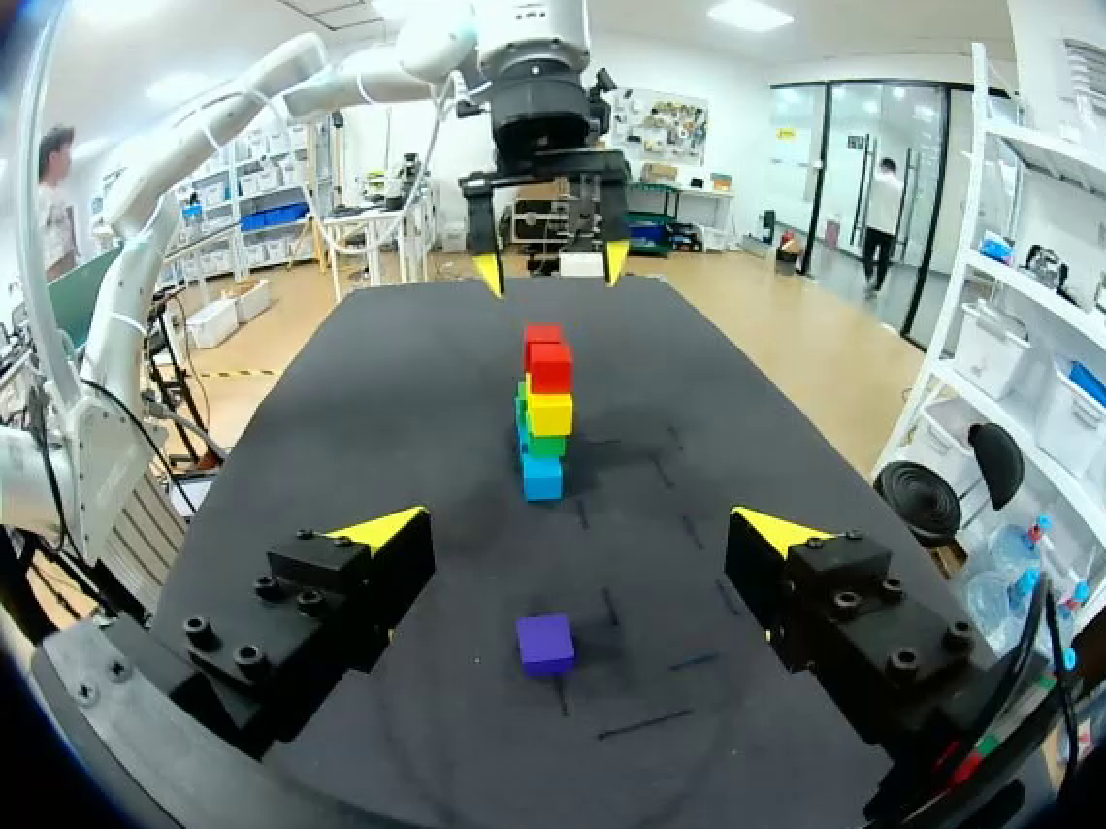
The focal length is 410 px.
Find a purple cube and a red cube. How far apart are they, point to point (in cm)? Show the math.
Purple cube: at (546, 641), depth ≈ 19.7 cm
Red cube: at (550, 356), depth ≈ 30.7 cm
Difference in the image plane ≈ 16.6 cm
Depth difference = 30.7 − 19.7 = 11.0 cm
Distance = √(difference in the image plane² + depth difference²) = √(16.6² + 11.0²) = 19.9 cm
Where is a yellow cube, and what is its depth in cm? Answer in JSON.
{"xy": [550, 412], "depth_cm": 30.8}
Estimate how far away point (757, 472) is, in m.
0.373
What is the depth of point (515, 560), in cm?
27.9
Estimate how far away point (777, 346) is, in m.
2.402
